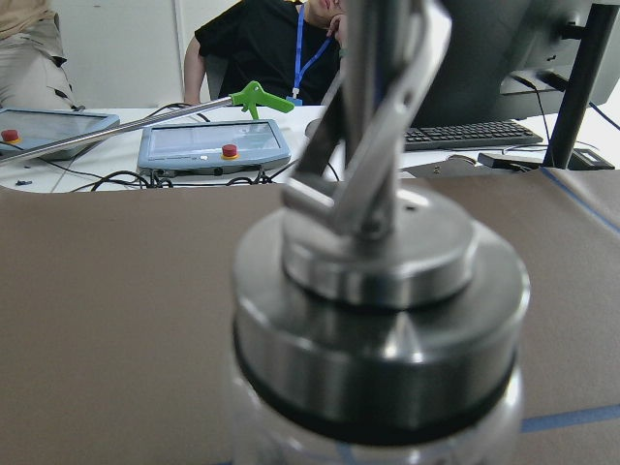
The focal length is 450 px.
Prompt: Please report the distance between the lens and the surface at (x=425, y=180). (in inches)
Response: roughly 25.9 inches

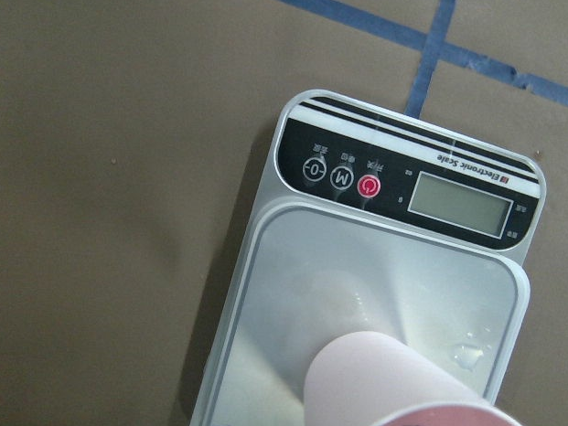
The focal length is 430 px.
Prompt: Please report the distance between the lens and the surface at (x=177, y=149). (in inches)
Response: roughly 8.8 inches

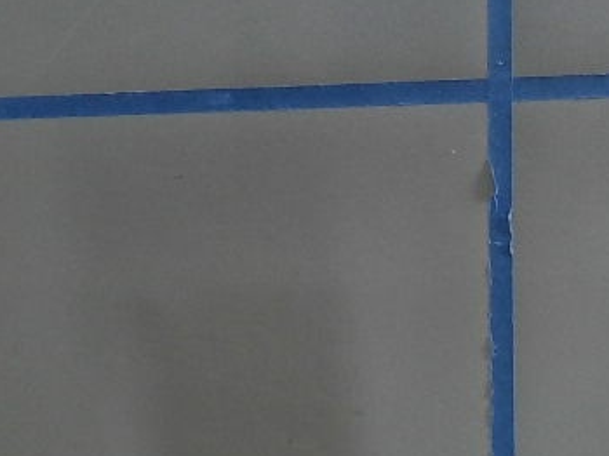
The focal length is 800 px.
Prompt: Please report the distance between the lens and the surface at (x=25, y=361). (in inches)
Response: roughly 14.7 inches

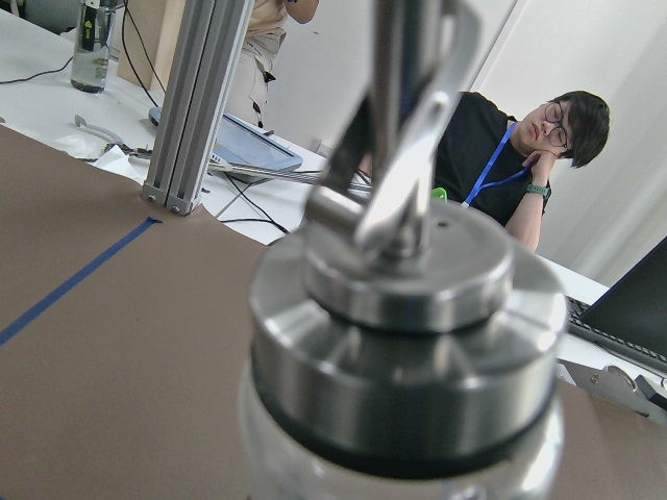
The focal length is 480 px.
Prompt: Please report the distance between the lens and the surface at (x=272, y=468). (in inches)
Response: roughly 7.6 inches

